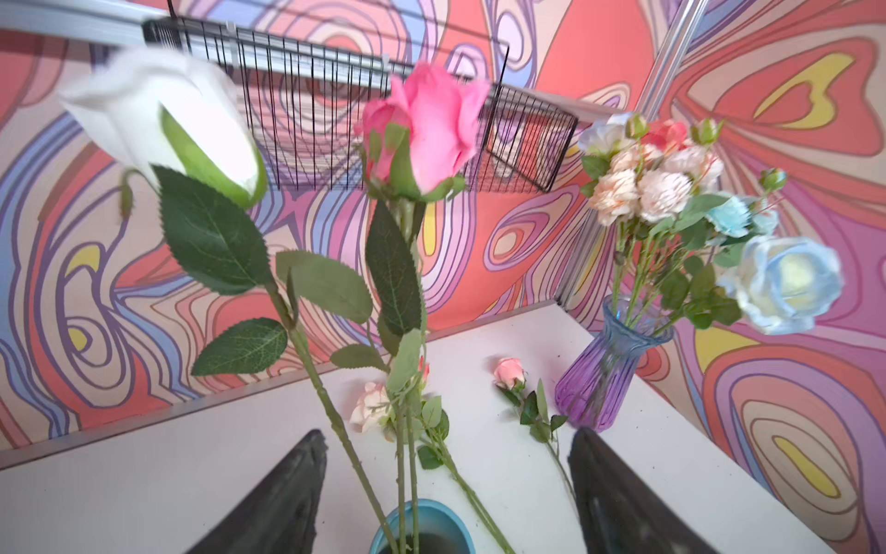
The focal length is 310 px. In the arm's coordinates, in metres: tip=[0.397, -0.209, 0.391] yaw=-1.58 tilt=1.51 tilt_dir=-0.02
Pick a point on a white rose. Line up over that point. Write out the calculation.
White rose: pixel (155, 108)
Going straight down, the gripper lands: below the picture
Offset right in the picture ~ -0.108 m
Offset up in the picture ~ 0.056 m
Picture right, in the arm's axes = (cos(yaw), sin(yaw)) = (cos(-1.58), sin(-1.58)) = (-0.009, -1.000)
Picture up, in the arm's axes = (-sin(yaw), cos(yaw)) = (1.000, -0.009)
Move = offset right * picture right + offset up * picture up = -0.108 * (-0.009, -1.000) + 0.056 * (1.000, -0.009) = (0.057, 0.107) m
New position = tip + move = (0.397, -0.209) + (0.057, 0.107) = (0.454, -0.102) m
Distance to move = sqrt(0.057**2 + 0.107**2) = 0.121 m
Lined up already (within 0.02 m)? 0.121 >= 0.02, so no
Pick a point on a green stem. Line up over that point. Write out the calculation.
Green stem: pixel (293, 329)
Going straight down, the gripper lands: below the picture
Offset right in the picture ~ -0.072 m
Offset up in the picture ~ 0.064 m
Picture right, in the arm's axes = (cos(yaw), sin(yaw)) = (cos(-1.58), sin(-1.58)) = (-0.009, -1.000)
Picture up, in the arm's axes = (-sin(yaw), cos(yaw)) = (1.000, -0.009)
Move = offset right * picture right + offset up * picture up = -0.072 * (-0.009, -1.000) + 0.064 * (1.000, -0.009) = (0.065, 0.071) m
New position = tip + move = (0.397, -0.209) + (0.065, 0.071) = (0.462, -0.138) m
Distance to move = sqrt(0.065**2 + 0.071**2) = 0.096 m
Lined up already (within 0.02 m)? 0.096 >= 0.02, so no
